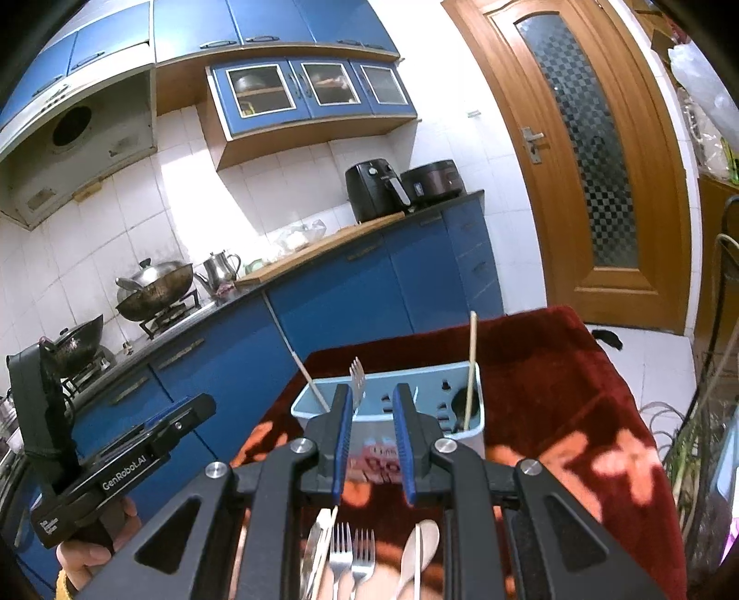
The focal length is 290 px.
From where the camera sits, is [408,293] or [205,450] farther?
[408,293]

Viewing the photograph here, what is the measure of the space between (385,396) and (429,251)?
0.942 m

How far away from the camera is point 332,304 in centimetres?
88.5

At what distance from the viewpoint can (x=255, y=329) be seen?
2.425 feet

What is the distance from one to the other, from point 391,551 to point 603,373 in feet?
1.067

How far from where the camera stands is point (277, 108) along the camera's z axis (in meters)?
0.848

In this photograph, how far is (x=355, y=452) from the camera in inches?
10.63

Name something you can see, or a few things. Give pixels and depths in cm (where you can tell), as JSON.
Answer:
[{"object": "forks", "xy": [362, 571]}, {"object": "blue utensil caddy", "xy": [431, 392], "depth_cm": 28.5}]

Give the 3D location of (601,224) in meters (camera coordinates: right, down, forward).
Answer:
(1.064, -0.447, 0.930)

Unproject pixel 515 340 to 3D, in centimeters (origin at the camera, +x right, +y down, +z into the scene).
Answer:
(23.9, 3.2, 42.6)

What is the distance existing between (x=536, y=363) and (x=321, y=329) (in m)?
0.645

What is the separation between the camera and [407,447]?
8.1 cm

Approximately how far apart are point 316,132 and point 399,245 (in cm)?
70.5

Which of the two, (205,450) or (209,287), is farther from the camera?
(209,287)

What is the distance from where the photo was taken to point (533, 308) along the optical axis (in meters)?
1.462

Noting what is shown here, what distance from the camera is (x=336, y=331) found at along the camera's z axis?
905 mm

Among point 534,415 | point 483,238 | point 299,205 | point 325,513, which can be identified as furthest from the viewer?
point 483,238

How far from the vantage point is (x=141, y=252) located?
86.1 cm
